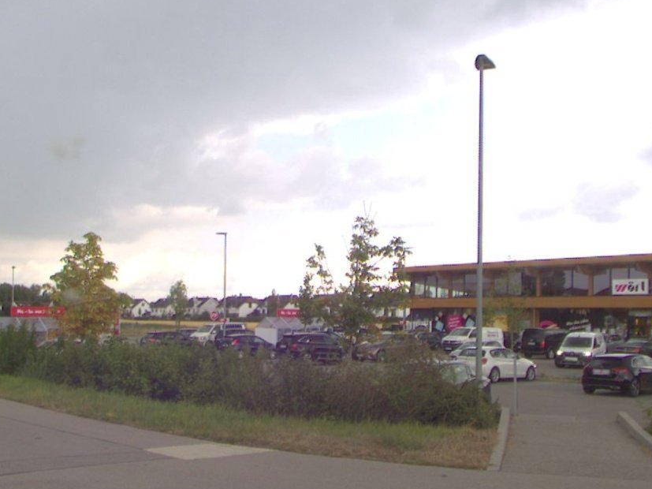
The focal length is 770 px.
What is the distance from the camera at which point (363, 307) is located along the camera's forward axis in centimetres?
1602

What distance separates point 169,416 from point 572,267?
2963 inches

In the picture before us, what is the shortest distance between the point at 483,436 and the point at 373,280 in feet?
22.7

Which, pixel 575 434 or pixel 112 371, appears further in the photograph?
pixel 112 371

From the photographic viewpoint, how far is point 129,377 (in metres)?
16.0

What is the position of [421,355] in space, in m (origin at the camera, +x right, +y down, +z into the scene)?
(1.40, 1.59, 11.58)

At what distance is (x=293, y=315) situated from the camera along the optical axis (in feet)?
174

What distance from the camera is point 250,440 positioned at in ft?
29.5

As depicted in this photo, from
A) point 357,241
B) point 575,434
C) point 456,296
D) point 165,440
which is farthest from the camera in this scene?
point 456,296

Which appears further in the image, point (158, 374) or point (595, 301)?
point (595, 301)

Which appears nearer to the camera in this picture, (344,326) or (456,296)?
(344,326)

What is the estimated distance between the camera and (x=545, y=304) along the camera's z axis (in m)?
72.6

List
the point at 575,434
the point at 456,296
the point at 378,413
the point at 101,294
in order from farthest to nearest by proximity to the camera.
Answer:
the point at 456,296
the point at 101,294
the point at 378,413
the point at 575,434

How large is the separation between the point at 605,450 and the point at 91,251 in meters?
19.8

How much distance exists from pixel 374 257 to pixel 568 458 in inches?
315

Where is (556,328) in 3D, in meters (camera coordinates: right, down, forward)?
(21.00, 7.51, 73.07)

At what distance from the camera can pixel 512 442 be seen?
10.0 m

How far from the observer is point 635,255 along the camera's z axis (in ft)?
241

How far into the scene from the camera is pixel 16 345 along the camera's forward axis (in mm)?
25598

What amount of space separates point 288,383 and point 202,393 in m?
3.70

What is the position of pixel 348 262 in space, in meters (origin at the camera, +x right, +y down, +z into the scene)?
(0.40, 0.34, 15.21)

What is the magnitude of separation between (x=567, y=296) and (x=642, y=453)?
64.0m

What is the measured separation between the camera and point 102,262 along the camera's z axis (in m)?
25.9
